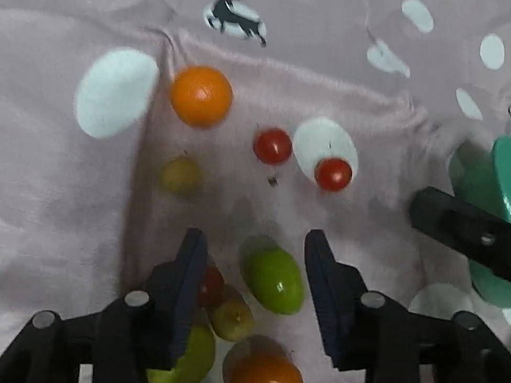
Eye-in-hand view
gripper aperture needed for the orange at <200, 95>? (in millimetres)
43 mm
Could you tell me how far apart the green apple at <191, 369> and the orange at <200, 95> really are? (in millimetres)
167 mm
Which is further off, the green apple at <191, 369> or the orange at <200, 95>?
The orange
